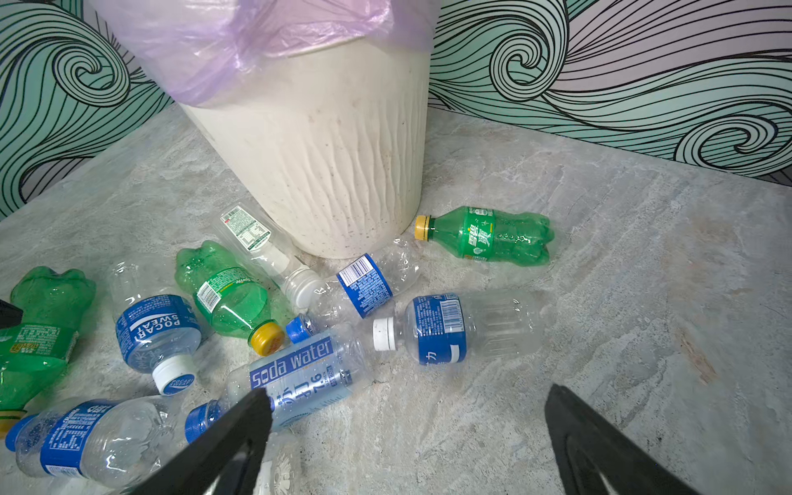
Input: Gripper needs to face the bin at (325, 162). What's the shift across and up/down? Give it in cm. Just the number. Count right and up as positive.
Output: -6.7, 3.8
Input: Approach-axis distance from fingertips to the bin at (325, 162), please. Give it in cm. Just the number.
Output: 18.3
